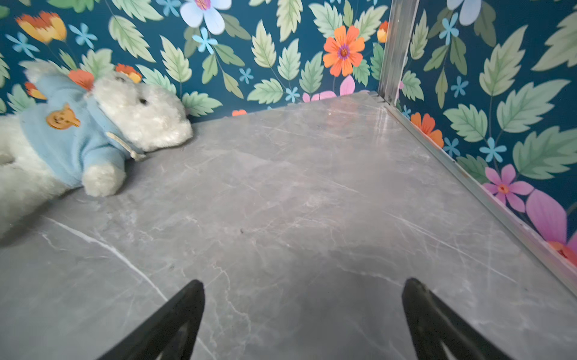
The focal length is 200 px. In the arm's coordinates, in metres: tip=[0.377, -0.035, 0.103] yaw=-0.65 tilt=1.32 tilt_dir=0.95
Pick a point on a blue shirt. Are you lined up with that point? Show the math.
Blue shirt: pixel (77, 137)
Going straight down, the gripper lands at: (311, 342)
Offset right in the picture ≈ -0.300 m
Offset up in the picture ≈ 0.194 m
Picture right, in the arm's axes = (cos(yaw), sin(yaw)) = (cos(-0.65), sin(-0.65)) = (0.796, -0.605)
Picture up, in the arm's axes = (-sin(yaw), cos(yaw)) = (0.605, 0.796)
Move = offset right × picture right + offset up × picture up = -0.300 × (0.796, -0.605) + 0.194 × (0.605, 0.796) = (-0.121, 0.336) m
Target = tip + move = (0.377, -0.035) + (-0.121, 0.336) = (0.256, 0.301) m
Length of the move = √((-0.121)² + 0.336²) = 0.357 m
Lined up (within 0.02 m)? 0.357 ≥ 0.02, so no
